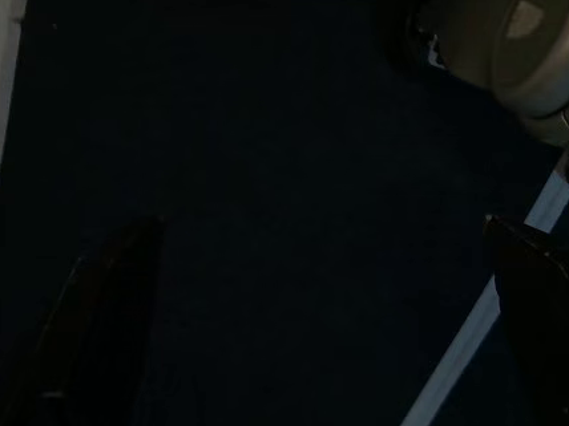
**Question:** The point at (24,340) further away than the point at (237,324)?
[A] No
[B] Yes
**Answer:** A

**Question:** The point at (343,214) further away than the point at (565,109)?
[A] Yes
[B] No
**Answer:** A

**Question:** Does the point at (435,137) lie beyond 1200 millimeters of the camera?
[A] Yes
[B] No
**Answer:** B

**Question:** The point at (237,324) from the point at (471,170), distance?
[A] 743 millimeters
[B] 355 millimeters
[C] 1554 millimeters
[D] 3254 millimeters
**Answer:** B

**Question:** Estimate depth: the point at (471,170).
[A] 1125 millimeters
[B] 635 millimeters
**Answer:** B

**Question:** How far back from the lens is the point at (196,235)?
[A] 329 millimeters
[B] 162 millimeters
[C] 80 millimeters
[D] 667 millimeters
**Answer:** D

